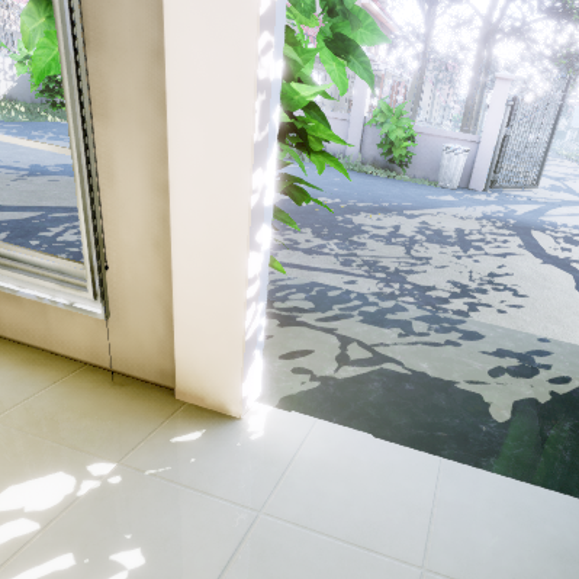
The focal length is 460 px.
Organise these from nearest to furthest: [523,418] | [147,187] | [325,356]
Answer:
[147,187]
[523,418]
[325,356]

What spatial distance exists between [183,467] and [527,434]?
4.49ft

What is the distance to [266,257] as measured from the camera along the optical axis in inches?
66.5

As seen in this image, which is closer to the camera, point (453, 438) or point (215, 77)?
point (215, 77)

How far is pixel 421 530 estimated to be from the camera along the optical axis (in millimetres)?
1305

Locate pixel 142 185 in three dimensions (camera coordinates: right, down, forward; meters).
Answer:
(-0.47, -0.33, 1.66)

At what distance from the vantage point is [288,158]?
41.0 ft

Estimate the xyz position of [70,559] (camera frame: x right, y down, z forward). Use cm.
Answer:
(-55, 69, 119)

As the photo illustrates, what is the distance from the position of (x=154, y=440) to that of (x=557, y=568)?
135 centimetres

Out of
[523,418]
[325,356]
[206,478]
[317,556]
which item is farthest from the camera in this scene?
[325,356]

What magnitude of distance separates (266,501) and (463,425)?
0.91 meters

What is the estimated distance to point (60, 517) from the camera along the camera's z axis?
131 centimetres

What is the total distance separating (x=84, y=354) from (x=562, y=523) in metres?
1.93

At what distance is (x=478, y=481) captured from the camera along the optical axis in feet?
4.97

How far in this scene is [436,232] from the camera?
667 centimetres

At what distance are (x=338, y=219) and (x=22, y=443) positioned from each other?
18.3ft

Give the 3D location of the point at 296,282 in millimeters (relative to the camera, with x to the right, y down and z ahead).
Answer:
(77, -40, 3786)

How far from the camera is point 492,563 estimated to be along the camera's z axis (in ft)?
3.94

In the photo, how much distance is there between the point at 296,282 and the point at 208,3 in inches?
100

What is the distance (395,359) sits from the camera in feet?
7.58

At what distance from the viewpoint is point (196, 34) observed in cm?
139

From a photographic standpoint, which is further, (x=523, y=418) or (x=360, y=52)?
(x=360, y=52)

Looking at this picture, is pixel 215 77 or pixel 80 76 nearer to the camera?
pixel 215 77
